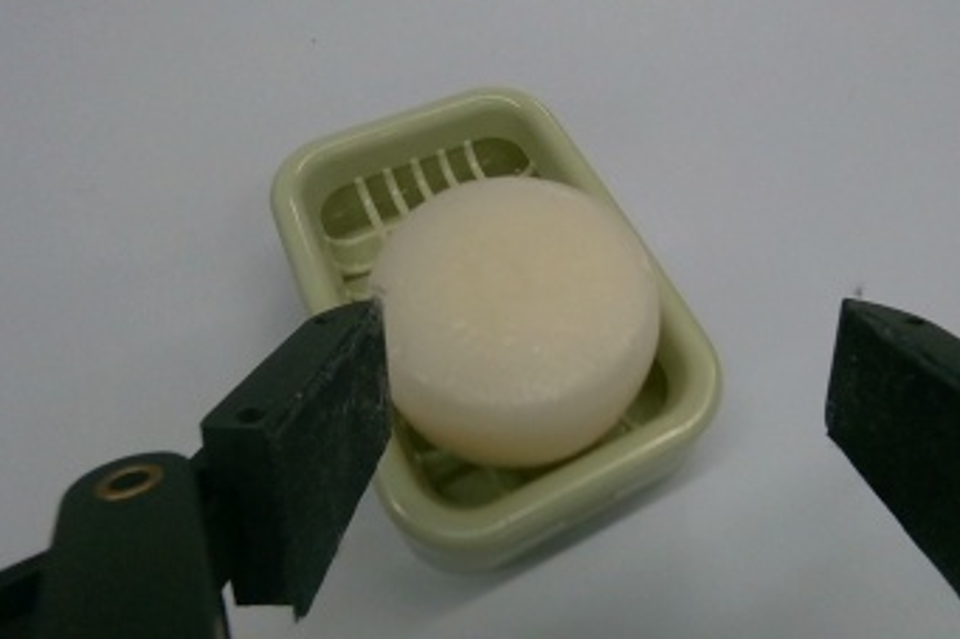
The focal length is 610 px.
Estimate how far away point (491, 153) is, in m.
0.20
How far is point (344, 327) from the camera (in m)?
0.09
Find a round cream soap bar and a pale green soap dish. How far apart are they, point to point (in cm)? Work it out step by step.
Round cream soap bar: pixel (516, 313), depth ≈ 13.6 cm
Pale green soap dish: pixel (665, 313), depth ≈ 15.2 cm
Gap across the image ≈ 3.6 cm
Depth gap = 15.2 - 13.6 = 1.6 cm
Total distance = sqrt(gap across the image^2 + depth gap^2) = sqrt(3.6^2 + 1.6^2) = 3.9 cm
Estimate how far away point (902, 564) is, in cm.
15.7
